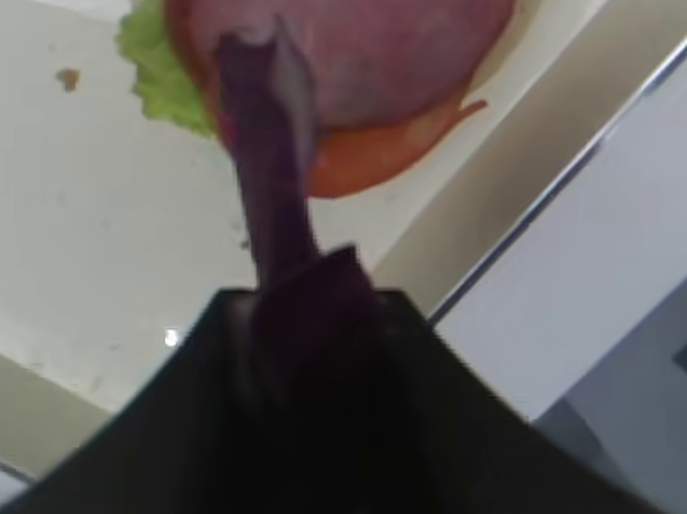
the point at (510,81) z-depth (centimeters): 20
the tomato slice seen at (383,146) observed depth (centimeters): 18
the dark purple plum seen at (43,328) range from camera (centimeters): No dark purple plum in view.
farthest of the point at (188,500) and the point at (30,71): point at (30,71)
